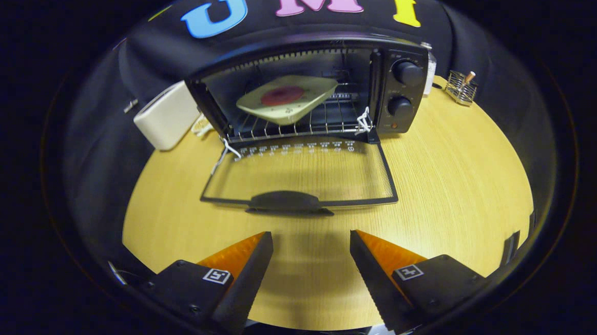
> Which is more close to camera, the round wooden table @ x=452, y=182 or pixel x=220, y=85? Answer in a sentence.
The round wooden table @ x=452, y=182 is closer to the camera.
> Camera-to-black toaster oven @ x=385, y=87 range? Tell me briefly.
Estimated at 16.8 centimetres.
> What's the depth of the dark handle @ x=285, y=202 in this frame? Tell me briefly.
About 17.7 centimetres.
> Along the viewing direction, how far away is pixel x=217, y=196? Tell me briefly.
Close to 25.9 centimetres.
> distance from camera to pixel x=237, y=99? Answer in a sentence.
That's 29.0 centimetres.
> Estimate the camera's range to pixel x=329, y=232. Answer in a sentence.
It's 19.4 centimetres away.
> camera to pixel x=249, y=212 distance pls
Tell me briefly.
22.6 centimetres, roughly.
